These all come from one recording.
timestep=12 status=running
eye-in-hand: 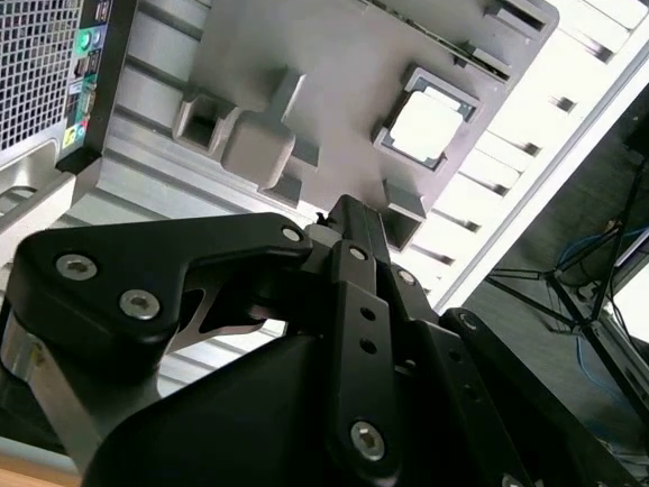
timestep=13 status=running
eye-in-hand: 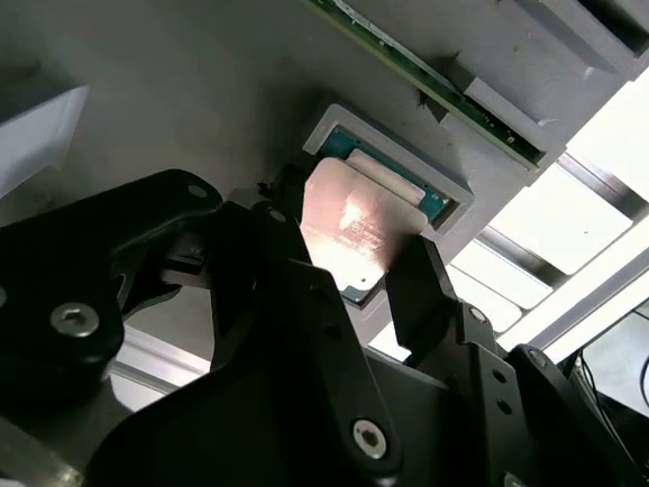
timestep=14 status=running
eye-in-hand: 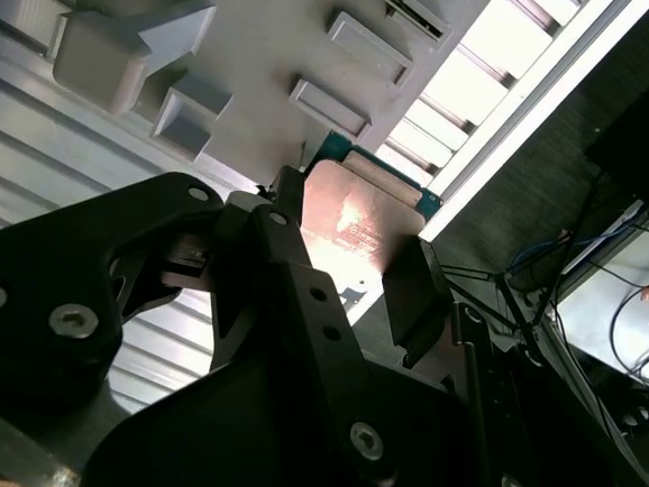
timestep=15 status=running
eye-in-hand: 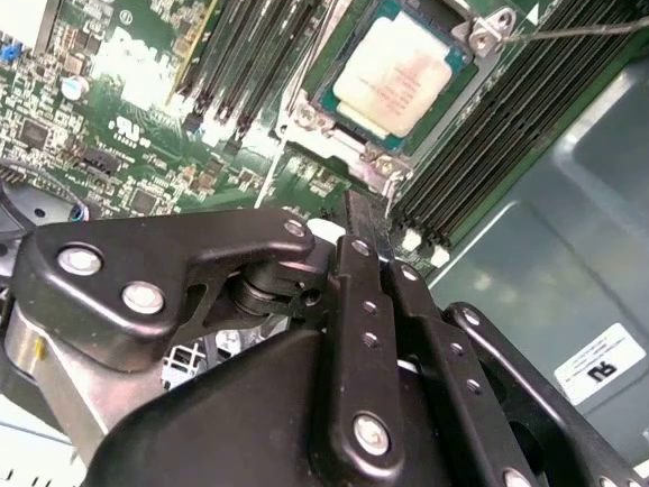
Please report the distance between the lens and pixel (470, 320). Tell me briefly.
Pixel (470, 320) lies at roughly 11.7 cm from the camera.
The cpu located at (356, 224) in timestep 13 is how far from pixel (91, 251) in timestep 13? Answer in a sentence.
The estimated distance from the cpu located at (356, 224) in timestep 13 to pixel (91, 251) in timestep 13 is 8.6 cm.
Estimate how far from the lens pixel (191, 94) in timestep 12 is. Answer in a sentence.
The range from the camera to pixel (191, 94) in timestep 12 is 31.4 cm.
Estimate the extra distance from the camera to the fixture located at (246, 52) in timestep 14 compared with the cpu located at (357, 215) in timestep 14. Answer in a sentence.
The front-to-back separation from the cpu located at (357, 215) in timestep 14 back to the fixture located at (246, 52) in timestep 14 is 14.9 cm.
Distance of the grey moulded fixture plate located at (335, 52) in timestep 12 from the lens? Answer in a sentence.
Judging by eye, the grey moulded fixture plate located at (335, 52) in timestep 12 is 31.8 cm from the camera.
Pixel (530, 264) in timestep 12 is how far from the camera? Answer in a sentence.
The image puts pixel (530, 264) in timestep 12 at a depth of 141.2 cm.
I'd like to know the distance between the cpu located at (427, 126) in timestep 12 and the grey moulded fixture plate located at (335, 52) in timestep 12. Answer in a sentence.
The distance from the cpu located at (427, 126) in timestep 12 to the grey moulded fixture plate located at (335, 52) in timestep 12 is 8.5 cm.
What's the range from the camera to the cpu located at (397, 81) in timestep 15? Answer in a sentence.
The cpu located at (397, 81) in timestep 15 appears at a camera distance of 20.0 cm.
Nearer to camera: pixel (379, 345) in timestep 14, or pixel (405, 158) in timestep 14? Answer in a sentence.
From the camera's viewpoint, the closer of pixel (379, 345) in timestep 14 and pixel (405, 158) in timestep 14 is pixel (405, 158) in timestep 14.
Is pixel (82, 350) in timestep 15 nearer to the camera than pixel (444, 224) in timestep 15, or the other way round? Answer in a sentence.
Pixel (444, 224) in timestep 15 and pixel (82, 350) in timestep 15 differ in depth, and the closer of them is pixel (82, 350) in timestep 15.
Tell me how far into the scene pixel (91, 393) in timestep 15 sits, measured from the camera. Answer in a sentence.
Judging by eye, pixel (91, 393) in timestep 15 is 6.4 cm from the camera.
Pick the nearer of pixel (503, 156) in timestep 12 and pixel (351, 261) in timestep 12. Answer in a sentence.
Of pixel (503, 156) in timestep 12 and pixel (351, 261) in timestep 12, the lower depth value goes to pixel (351, 261) in timestep 12.
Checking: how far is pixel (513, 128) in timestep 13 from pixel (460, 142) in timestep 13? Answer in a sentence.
Between pixel (513, 128) in timestep 13 and pixel (460, 142) in timestep 13, the distance is 2.6 cm.
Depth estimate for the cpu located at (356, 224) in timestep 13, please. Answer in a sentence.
The camera sees the cpu located at (356, 224) in timestep 13 at a depth of 14.6 cm.
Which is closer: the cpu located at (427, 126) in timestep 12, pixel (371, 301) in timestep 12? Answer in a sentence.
Comparing the cpu located at (427, 126) in timestep 12 and pixel (371, 301) in timestep 12, the smaller distance from the camera belongs to pixel (371, 301) in timestep 12.
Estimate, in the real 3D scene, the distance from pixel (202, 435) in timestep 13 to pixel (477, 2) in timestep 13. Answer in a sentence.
The Euclidean distance from pixel (202, 435) in timestep 13 to pixel (477, 2) in timestep 13 measures 13.0 cm.
